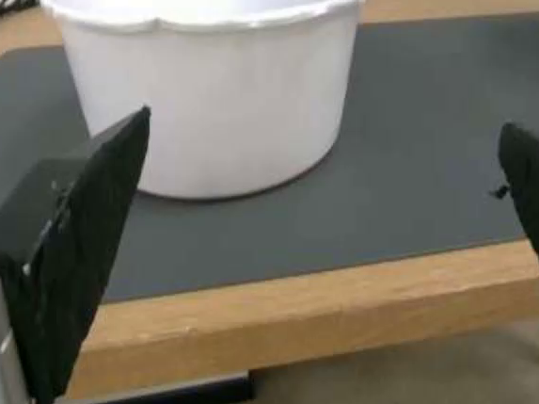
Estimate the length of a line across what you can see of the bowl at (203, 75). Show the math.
True size ≈ 17.8 cm
Opposite edges: (75, 84), (350, 65)
Apparent size = sqrt((350 - 75)^2 + (84 - 65)^2) = 276 px
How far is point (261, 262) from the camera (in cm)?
25.3
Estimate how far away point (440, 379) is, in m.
1.17
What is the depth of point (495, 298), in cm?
24.6
